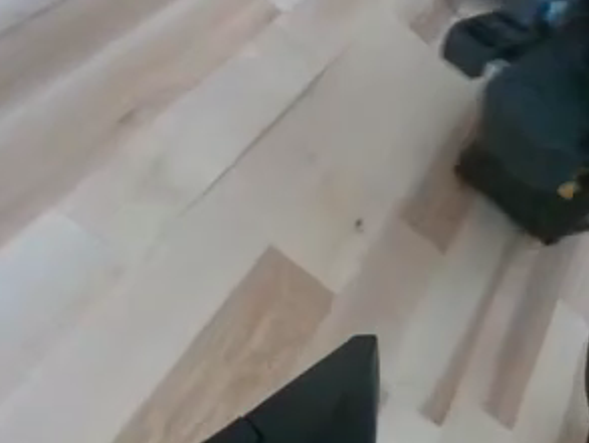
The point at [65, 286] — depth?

31.0 cm from the camera.

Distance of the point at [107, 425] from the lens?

Estimated at 29.0 cm.

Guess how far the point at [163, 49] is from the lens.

Maybe 39.1 cm.

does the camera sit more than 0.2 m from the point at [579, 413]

yep

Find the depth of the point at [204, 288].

The depth is 33.4 cm.

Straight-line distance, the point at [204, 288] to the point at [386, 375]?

Close to 10.7 cm.

